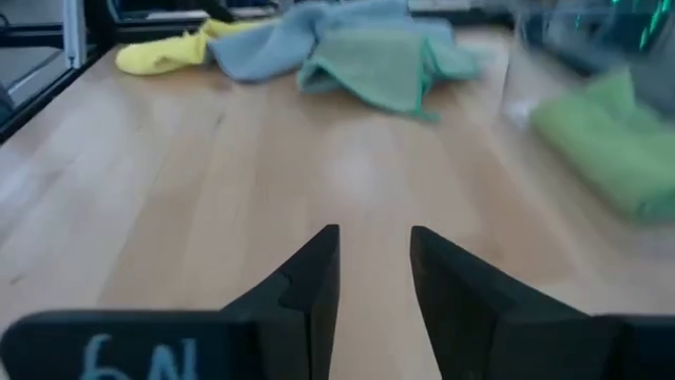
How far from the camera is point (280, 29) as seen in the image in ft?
1.591

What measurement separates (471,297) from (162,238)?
259 mm

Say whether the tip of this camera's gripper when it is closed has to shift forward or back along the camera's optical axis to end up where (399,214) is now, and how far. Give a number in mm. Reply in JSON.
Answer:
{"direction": "forward", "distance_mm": 176}

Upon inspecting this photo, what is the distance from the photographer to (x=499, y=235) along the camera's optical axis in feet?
0.876

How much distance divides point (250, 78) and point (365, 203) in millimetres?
267

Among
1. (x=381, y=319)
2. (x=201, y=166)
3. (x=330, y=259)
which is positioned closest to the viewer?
(x=330, y=259)

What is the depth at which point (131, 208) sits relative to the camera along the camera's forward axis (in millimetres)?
292

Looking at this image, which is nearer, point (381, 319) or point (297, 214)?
point (381, 319)

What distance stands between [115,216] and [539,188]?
0.370 m

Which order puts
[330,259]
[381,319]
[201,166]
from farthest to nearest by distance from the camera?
[201,166], [381,319], [330,259]

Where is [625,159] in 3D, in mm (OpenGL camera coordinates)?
(242, 25, -284)

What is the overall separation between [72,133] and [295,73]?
282mm

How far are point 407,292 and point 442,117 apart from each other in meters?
0.239

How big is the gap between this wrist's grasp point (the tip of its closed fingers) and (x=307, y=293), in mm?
45

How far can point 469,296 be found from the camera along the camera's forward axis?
0.223ft

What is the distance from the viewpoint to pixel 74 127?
0.390m

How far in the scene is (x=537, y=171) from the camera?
32.5cm

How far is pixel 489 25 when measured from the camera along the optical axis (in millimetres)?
640

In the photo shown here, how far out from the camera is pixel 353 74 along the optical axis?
42.6 cm

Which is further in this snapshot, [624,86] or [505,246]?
[624,86]

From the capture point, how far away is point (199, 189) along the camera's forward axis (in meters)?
0.310

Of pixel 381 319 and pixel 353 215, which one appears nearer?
pixel 381 319

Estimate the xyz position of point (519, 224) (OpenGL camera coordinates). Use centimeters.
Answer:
(14.8, -2.8, -27.6)

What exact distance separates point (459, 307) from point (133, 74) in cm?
56.7

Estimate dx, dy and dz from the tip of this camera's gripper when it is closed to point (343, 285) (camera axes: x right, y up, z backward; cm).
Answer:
(-0.6, -4.7, -12.6)

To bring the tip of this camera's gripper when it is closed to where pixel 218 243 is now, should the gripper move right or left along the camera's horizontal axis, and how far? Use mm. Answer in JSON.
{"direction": "left", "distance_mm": 101}

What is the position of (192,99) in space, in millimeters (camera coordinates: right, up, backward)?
(-184, 114, -435)
